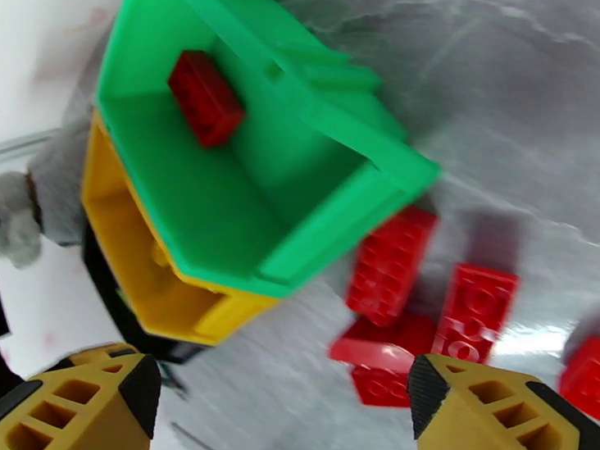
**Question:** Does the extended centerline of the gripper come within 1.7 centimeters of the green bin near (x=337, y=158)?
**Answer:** no

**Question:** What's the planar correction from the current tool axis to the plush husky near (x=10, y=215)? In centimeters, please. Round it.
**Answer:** To center the plush husky near (x=10, y=215) on the tool axis, the gripper moves 29 centimeters left and 5 centimeters down.

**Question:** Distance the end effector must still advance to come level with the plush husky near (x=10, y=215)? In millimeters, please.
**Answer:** About 180 millimeters along the axis.

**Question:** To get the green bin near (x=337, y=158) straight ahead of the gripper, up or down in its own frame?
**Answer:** In the gripper's frame, pointing straight at the green bin near (x=337, y=158) requires the gripper to move up.

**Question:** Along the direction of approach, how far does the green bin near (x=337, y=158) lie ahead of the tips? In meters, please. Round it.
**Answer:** About 0.12 meters, forward only.

